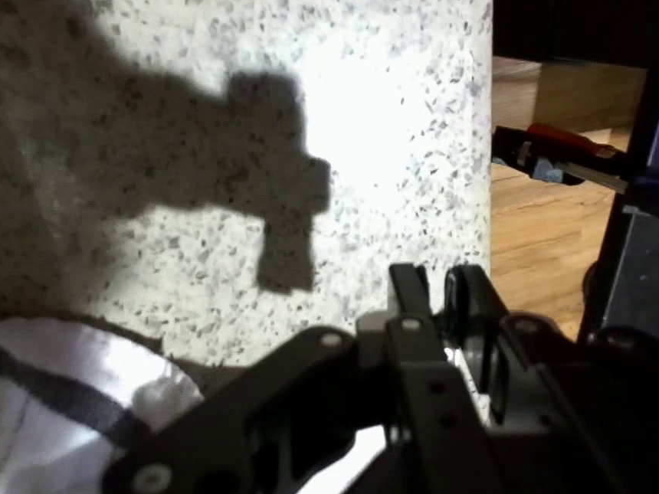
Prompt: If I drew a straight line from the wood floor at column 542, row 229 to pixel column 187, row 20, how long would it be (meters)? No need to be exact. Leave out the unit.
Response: 1.40

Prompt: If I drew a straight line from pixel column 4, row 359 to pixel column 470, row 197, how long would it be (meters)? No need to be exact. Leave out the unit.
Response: 0.19

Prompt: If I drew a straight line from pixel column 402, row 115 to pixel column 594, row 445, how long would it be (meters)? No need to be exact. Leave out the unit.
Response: 0.16

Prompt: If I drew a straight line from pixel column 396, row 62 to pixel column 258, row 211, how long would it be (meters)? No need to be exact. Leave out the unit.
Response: 0.08

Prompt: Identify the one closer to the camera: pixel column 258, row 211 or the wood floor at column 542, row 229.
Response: pixel column 258, row 211

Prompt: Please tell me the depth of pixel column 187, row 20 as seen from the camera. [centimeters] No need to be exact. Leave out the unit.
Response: 18

